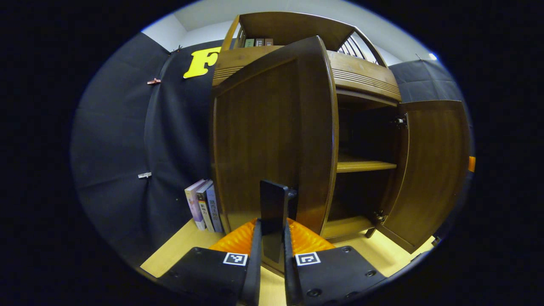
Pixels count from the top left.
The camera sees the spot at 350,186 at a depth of 61.8cm.
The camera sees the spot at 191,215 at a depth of 77.9cm.
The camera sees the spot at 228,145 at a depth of 26.4cm.
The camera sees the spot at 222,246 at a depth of 7.5cm.
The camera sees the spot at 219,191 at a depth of 32.4cm.
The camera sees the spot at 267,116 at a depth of 17.4cm.
